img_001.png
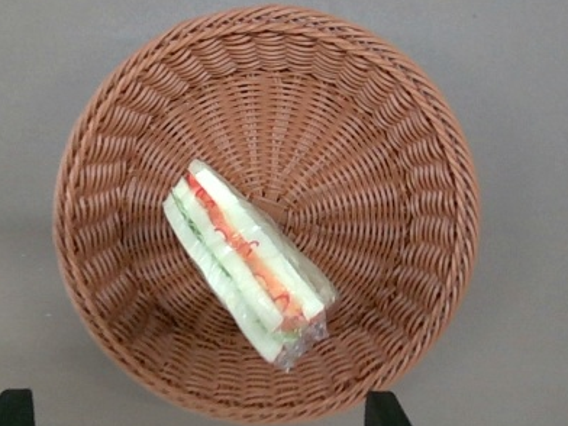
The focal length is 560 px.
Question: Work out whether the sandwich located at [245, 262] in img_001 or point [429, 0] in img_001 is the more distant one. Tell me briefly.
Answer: Probably point [429, 0] in img_001.

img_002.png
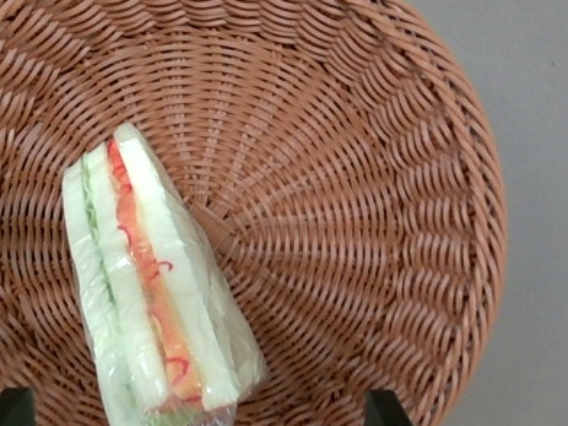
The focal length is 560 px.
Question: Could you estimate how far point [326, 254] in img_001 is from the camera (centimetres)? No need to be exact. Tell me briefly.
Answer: Maybe 43 cm.

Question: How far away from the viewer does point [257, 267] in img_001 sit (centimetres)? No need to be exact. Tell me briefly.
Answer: The camera is 34 cm from point [257, 267] in img_001.

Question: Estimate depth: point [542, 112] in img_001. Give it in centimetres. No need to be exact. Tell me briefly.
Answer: About 44 cm.

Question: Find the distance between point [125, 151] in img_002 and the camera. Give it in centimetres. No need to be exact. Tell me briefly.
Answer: Close to 26 cm.

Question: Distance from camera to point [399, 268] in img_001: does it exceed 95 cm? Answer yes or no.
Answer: No.

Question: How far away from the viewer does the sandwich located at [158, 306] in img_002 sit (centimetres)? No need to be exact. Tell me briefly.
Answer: It's roughly 21 cm from the lens.

